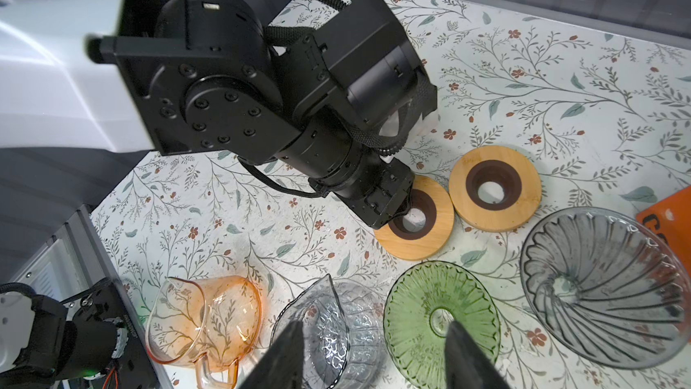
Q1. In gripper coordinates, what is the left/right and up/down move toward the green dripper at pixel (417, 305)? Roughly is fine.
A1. 4cm to the right and 14cm down

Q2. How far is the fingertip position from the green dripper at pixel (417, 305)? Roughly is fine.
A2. 20cm

